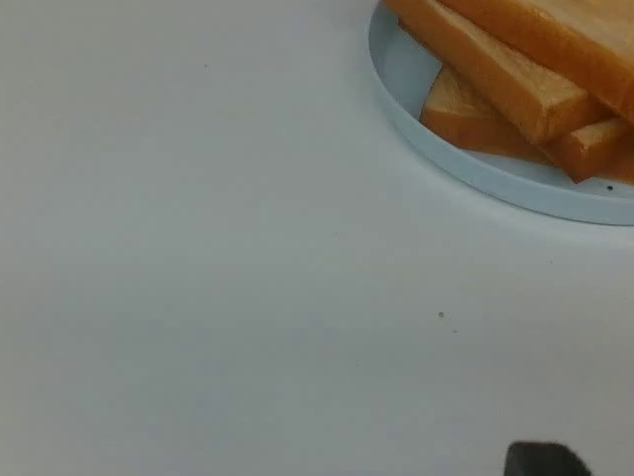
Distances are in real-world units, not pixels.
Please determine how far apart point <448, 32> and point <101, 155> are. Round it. 0.14 m.
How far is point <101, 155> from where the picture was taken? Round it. 0.35 m.
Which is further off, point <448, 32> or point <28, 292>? Point <448, 32>.
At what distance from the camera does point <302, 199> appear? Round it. 0.34 m.
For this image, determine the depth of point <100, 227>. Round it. 0.32 m.
